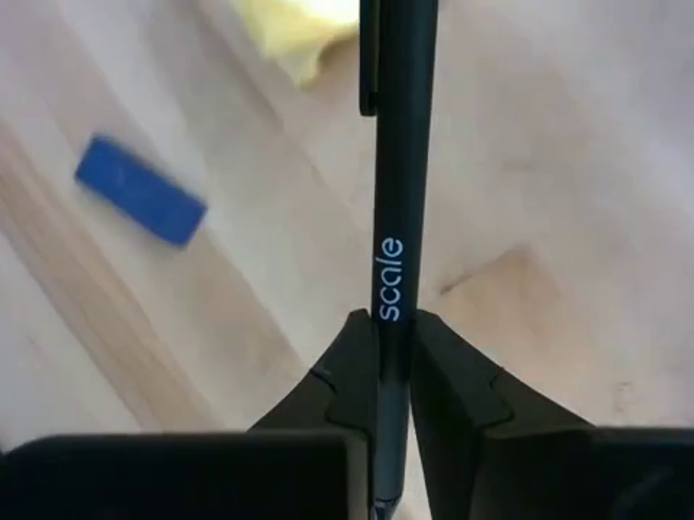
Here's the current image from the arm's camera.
Longest side of the small blue block at (x=166, y=210) — how long, in millimetres?
52
Measure the width of the small blue block at (x=166, y=210) from the image. Use millimetres.
19
Compare the small blue block at (x=166, y=210) with the black pen at (x=385, y=59): which one is closer to the camera?
black pen
